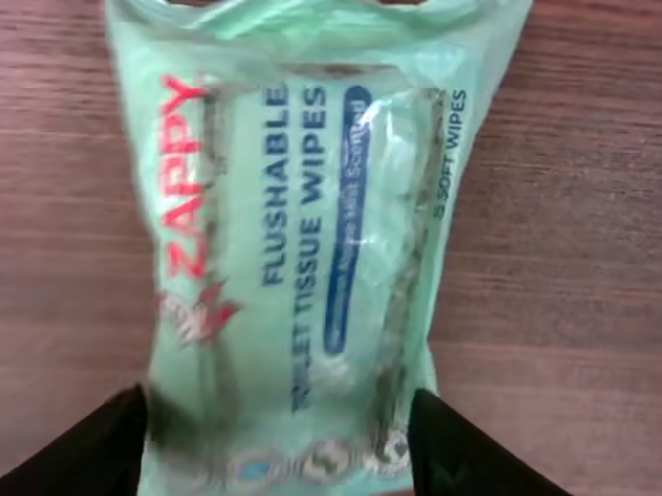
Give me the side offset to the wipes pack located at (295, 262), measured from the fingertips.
0.4 cm right.
